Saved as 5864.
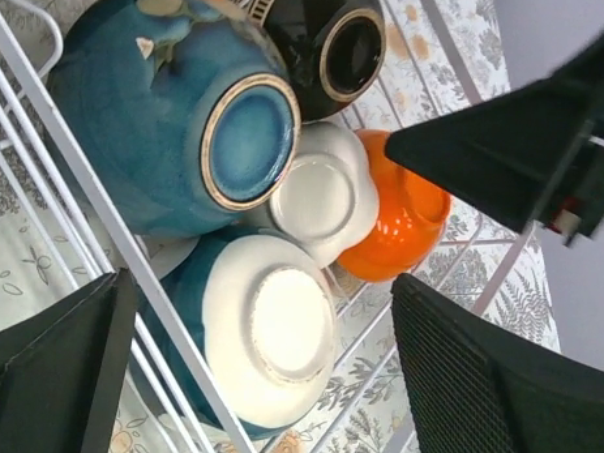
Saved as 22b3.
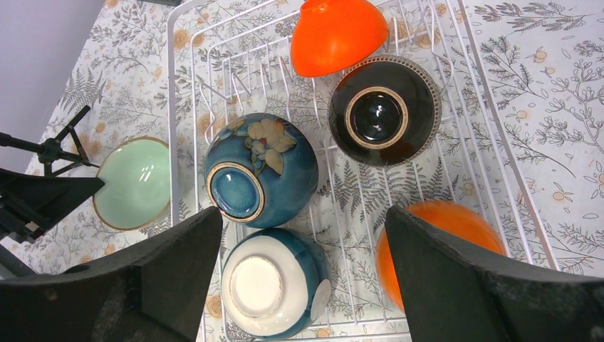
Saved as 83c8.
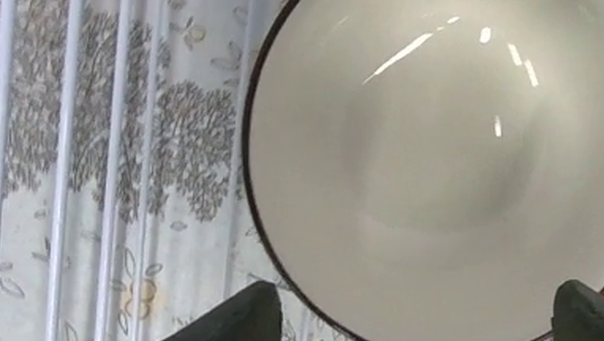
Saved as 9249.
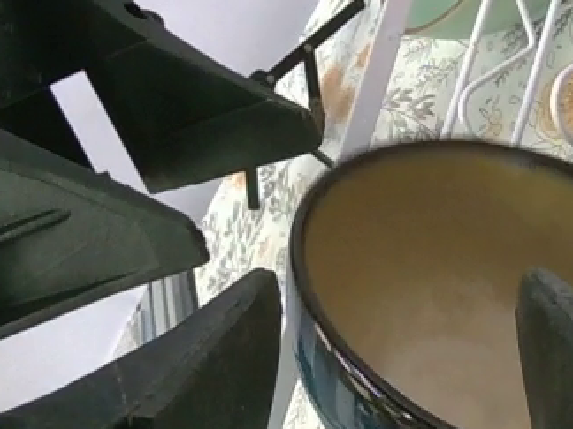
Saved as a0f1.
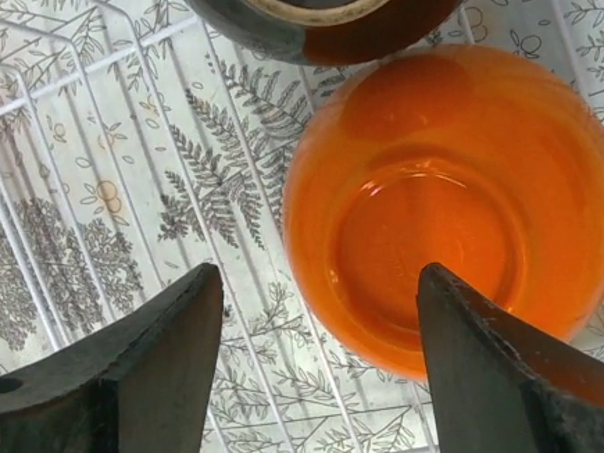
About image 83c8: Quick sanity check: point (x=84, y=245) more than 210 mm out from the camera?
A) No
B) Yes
B)
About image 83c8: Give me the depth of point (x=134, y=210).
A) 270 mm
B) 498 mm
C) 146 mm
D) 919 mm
A)
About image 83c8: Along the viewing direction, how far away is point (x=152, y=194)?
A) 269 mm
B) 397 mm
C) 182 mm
A)
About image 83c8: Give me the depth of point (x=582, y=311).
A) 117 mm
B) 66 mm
A)
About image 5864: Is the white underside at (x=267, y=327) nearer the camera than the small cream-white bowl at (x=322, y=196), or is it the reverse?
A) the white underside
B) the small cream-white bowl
A)
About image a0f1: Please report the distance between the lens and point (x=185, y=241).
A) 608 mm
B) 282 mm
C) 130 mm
B)
